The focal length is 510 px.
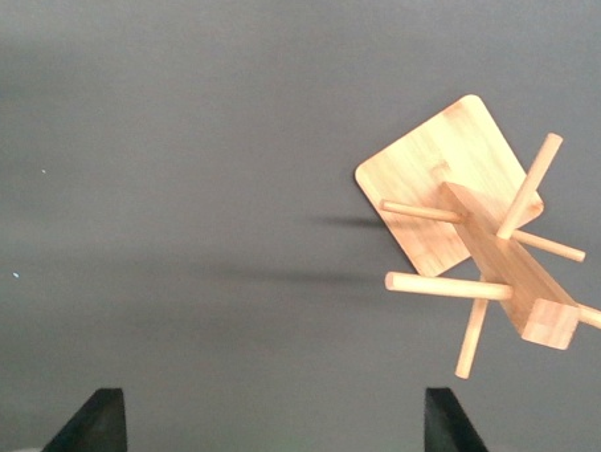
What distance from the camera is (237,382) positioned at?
2.240 feet

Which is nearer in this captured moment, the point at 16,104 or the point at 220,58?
the point at 220,58

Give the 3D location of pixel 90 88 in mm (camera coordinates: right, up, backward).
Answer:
(-251, 165, -609)

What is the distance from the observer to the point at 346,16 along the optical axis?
0.559m

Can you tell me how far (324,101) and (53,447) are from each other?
51.1 centimetres

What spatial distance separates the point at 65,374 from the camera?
71.0cm

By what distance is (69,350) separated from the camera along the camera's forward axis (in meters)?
0.700

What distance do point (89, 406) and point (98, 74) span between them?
0.550 m

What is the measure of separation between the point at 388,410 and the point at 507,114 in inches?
15.56

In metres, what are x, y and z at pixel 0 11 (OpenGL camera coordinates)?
(-0.354, 0.254, -0.598)

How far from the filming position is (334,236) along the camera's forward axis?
2.034ft

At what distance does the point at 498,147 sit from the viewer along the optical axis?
0.561m

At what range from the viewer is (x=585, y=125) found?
559 millimetres

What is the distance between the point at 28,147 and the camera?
636mm

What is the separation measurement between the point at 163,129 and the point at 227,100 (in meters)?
0.086

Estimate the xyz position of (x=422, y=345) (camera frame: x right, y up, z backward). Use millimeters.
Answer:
(153, -149, -642)

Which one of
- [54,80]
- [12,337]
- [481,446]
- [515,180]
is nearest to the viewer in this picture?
[481,446]

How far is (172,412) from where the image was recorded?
70.5 cm

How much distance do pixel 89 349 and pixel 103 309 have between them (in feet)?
0.215

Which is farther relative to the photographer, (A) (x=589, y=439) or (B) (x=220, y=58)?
(A) (x=589, y=439)

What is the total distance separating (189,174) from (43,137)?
0.628 ft

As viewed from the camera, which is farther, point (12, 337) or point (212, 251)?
point (12, 337)

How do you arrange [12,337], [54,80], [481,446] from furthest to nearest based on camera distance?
[12,337] > [54,80] > [481,446]
